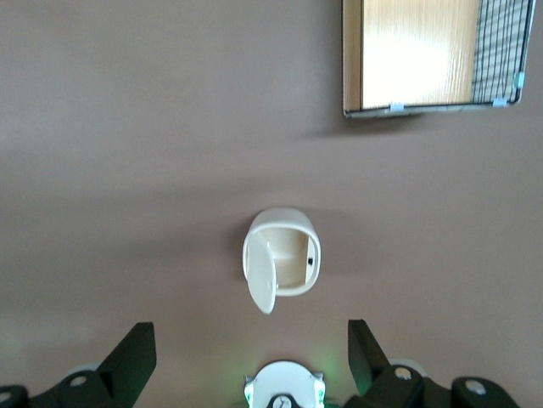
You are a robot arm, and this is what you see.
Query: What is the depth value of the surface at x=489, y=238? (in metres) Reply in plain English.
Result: The surface at x=489, y=238 has a depth from the camera of 0.685 meters.
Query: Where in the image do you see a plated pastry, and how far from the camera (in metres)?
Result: I can't see the plated pastry here.
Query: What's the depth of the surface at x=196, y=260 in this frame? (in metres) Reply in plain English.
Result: The estimated depth of the surface at x=196, y=260 from the camera is 0.710 meters.
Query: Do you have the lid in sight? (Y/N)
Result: Y.
